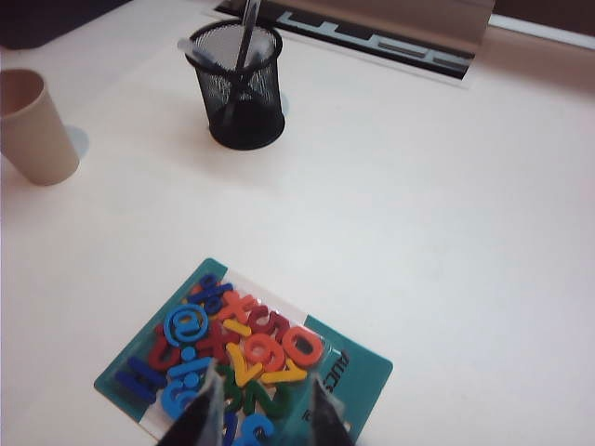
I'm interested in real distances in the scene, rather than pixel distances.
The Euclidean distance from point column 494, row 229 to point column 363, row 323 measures 15.2 centimetres.
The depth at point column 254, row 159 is 44.0 centimetres.
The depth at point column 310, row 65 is 53.9 centimetres.
